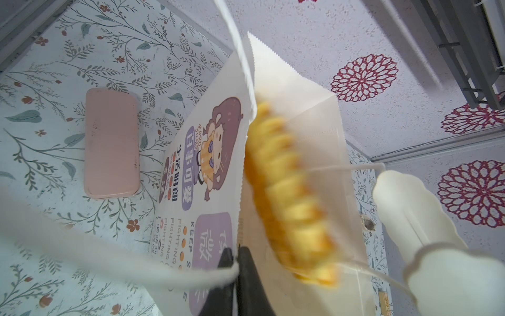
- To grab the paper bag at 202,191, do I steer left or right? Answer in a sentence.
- Horizontally, the paper bag at 202,191 is offset from the gripper to the left.
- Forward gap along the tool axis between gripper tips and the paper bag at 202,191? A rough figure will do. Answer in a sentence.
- Depth-wise, along the approach, the paper bag at 202,191 lies in front of the fingers by 2 in.
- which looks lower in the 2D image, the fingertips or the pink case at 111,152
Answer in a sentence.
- The fingertips are lower in the 2D image.
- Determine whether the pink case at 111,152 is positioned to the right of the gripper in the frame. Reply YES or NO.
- NO
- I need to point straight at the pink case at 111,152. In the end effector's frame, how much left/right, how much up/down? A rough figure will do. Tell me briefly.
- The gripper should go 7 in left and 1 in down.
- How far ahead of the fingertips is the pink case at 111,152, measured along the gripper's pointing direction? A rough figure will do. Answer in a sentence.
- The fingertips would draw level with the pink case at 111,152 after a forward move of 7 in.
